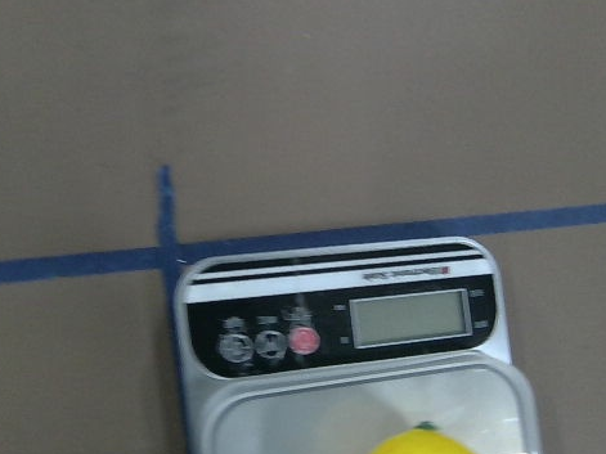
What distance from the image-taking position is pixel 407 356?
0.259 meters

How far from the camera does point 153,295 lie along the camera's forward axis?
0.833ft

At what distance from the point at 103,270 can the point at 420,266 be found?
0.137 metres

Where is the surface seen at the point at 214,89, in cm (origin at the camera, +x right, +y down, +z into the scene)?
(-3.9, -6.0, 26.4)

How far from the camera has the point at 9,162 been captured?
0.243 meters

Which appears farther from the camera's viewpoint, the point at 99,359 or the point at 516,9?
the point at 516,9

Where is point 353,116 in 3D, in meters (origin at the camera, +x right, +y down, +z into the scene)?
(0.023, -0.050, 0.277)

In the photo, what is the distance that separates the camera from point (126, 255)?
252 millimetres

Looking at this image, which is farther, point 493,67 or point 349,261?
point 493,67

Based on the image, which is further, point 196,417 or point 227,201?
point 227,201

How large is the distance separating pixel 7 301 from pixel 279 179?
0.410 feet

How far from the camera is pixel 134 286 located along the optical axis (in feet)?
0.828

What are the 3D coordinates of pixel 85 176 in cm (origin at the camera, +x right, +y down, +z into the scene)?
(-9.1, -2.1, 25.0)

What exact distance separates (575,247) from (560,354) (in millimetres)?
53

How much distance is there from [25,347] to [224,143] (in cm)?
12.0

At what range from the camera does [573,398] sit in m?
0.294

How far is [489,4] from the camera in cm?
29.7

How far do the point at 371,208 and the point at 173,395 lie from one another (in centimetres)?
12.1

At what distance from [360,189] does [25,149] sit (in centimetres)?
14.5

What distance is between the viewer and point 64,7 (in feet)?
0.832

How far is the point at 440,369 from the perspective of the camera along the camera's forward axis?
0.262 m
